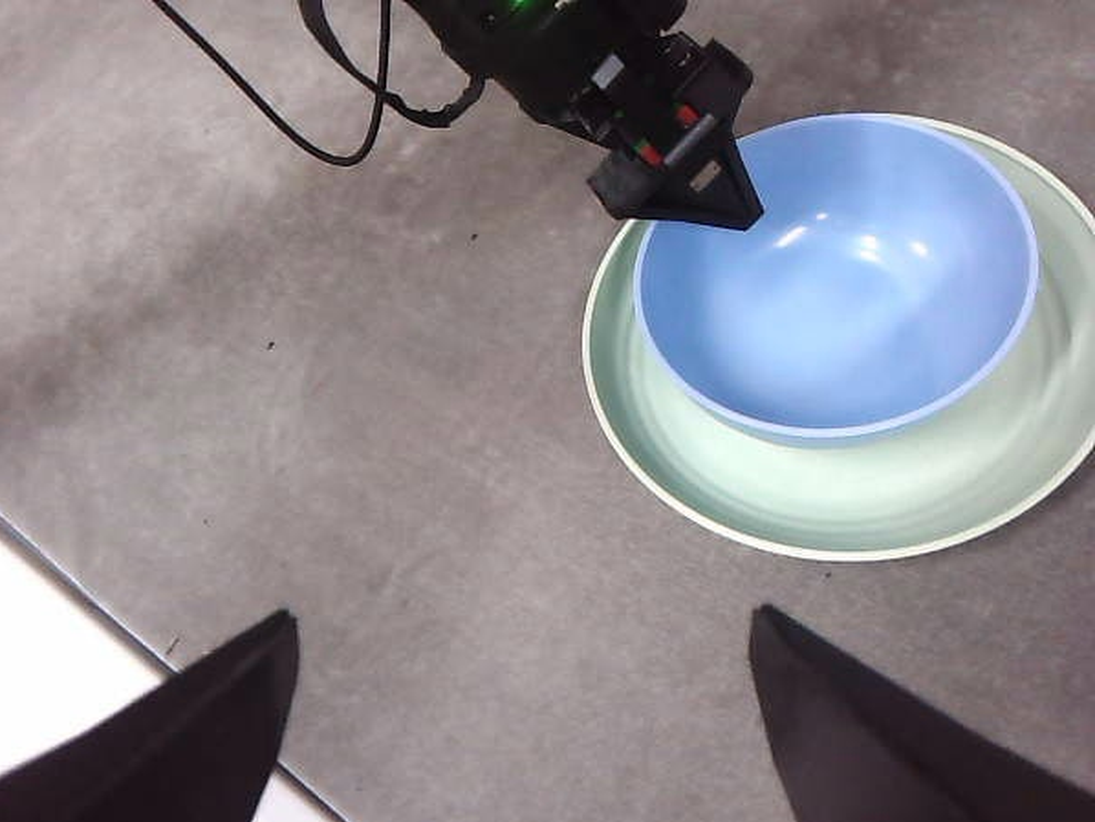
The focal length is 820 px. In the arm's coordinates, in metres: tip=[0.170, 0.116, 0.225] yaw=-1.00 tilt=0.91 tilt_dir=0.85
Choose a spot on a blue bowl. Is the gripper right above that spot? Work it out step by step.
Blue bowl: pixel (835, 321)
Going straight down, the gripper lands at: (711, 781)
Gap right in the picture ≈ 0.070 m
Gap up in the picture ≈ 0.176 m
Picture right, in the arm's axes = (cos(yaw), sin(yaw)) = (cos(-1.00), sin(-1.00)) = (0.540, -0.841)
Picture up, in the arm's axes = (-sin(yaw), cos(yaw)) = (0.841, 0.540)
Move = gap right × picture right + gap up × picture up = 0.070 × (0.540, -0.841) + 0.176 × (0.841, 0.540) = (0.186, 0.036) m
Target = tip + move = (0.170, 0.116) + (0.186, 0.036) = (0.356, 0.152) m
Length of the move = √(0.186² + 0.036²) = 0.189 m
Lined up (within 0.02 m)? 0.189 ≥ 0.02, so no
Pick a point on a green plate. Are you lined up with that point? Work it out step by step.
Green plate: pixel (945, 480)
Going straight down, the gripper lands at: (711, 781)
Gap right in the picture ≈ 0.097 m
Gap up in the picture ≈ 0.101 m
Picture right, in the arm's axes = (cos(yaw), sin(yaw)) = (cos(-1.00), sin(-1.00)) = (0.540, -0.841)
Picture up, in the arm's axes = (-sin(yaw), cos(yaw)) = (0.841, 0.540)
Move = gap right × picture right + gap up × picture up = 0.097 × (0.540, -0.841) + 0.101 × (0.841, 0.540) = (0.137, -0.027) m
Target = tip + move = (0.170, 0.116) + (0.137, -0.027) = (0.307, 0.089) m
Length of the move = √(0.137² + (-0.027)²) = 0.140 m
Lined up (within 0.02 m)? 0.140 ≥ 0.02, so no
